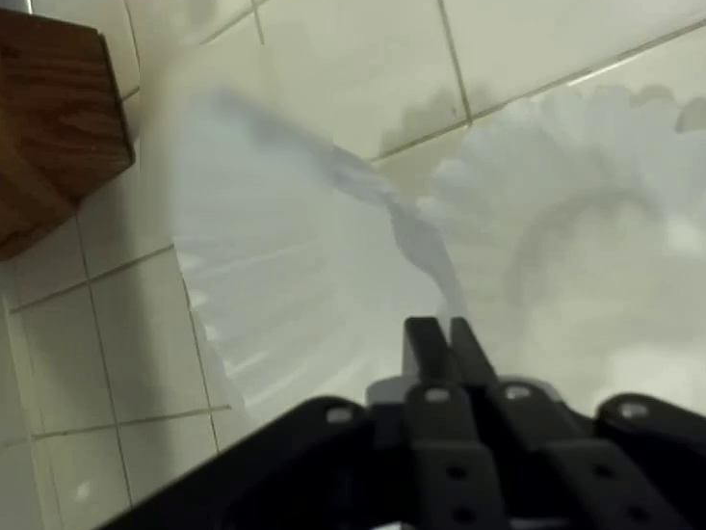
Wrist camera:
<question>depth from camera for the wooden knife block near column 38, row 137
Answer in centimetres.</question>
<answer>44.1 cm.</answer>
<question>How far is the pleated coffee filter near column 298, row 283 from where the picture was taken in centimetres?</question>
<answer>21.9 cm.</answer>
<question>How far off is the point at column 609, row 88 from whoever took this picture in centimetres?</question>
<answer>28.9 cm.</answer>
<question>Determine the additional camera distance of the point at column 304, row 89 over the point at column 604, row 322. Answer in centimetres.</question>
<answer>9.6 cm.</answer>
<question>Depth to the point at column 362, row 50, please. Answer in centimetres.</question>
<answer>37.0 cm.</answer>
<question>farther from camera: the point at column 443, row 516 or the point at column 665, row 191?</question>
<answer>The point at column 665, row 191.</answer>
